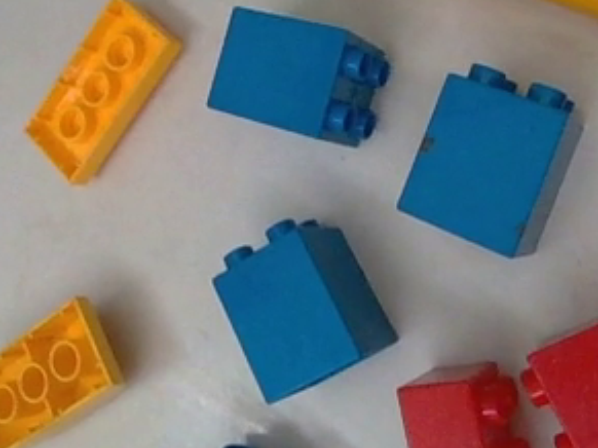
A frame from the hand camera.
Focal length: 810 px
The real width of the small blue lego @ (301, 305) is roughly 4.1 centimetres.
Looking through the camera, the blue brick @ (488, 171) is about 20.0 centimetres away.
